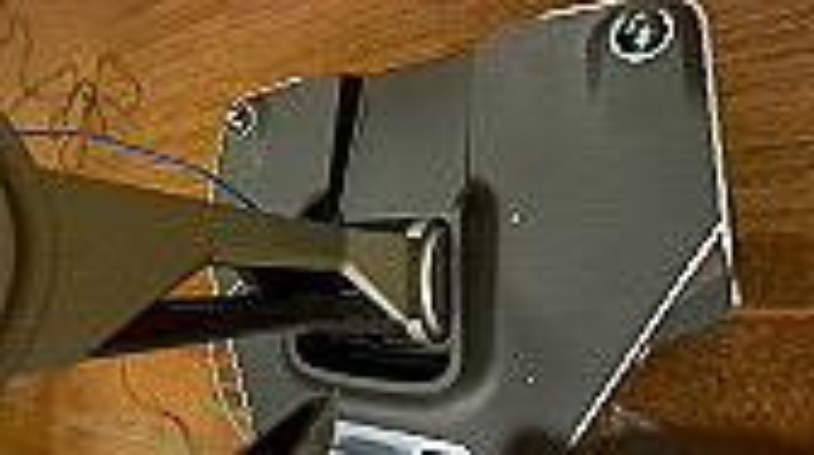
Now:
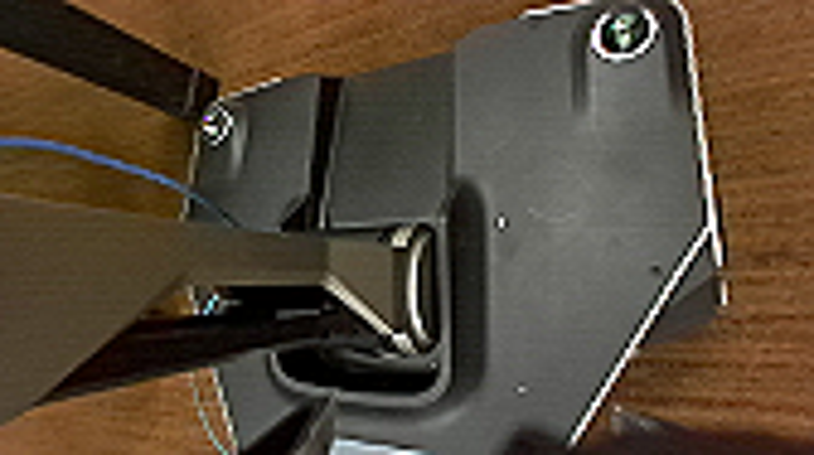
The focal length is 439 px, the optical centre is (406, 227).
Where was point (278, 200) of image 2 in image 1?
[299, 193]
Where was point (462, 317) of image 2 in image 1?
[473, 309]
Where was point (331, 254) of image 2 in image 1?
[349, 241]
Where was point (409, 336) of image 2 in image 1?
[422, 325]
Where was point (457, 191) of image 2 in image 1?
[472, 188]
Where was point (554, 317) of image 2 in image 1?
[563, 312]
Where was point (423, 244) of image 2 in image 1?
[438, 237]
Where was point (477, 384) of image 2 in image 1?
[486, 375]
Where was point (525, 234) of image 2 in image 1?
[537, 231]
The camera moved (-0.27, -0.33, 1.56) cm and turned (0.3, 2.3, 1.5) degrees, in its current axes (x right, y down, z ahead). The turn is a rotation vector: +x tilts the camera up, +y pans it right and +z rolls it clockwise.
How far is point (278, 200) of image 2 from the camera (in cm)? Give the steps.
Same point in image 1: (299, 193)
Lens distortion: small
With the camera's turn undone = (299, 193) rotated by (-0.3, -2.3, -1.5) degrees = (279, 198)
Parallax in y = 198 − 200 = -2 px, too small to triangulate
Estimated depth ≈ 56.6 cm
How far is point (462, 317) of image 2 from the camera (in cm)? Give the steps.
Same point in image 1: (473, 309)
Lens distortion: small
With the camera's turn undone = (473, 309) rotated by (-0.3, -2.3, -1.5) degrees = (457, 309)
Parallax in y = 309 − 317 = -8 px, too small to triangulate
Estimated depth ≈ 42.5 cm
